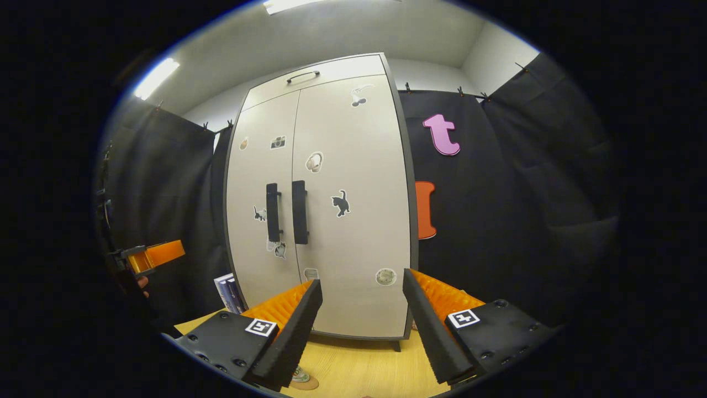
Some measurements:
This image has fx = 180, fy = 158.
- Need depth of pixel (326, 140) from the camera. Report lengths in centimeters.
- 36.9 centimeters
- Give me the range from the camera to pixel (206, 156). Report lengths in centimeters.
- 76.7 centimeters
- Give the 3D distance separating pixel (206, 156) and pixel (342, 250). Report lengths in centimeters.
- 107.2 centimeters
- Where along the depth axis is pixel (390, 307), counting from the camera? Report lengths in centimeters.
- 34.1 centimeters
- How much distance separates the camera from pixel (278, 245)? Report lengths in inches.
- 15.5 inches
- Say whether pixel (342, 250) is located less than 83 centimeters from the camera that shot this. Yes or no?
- yes
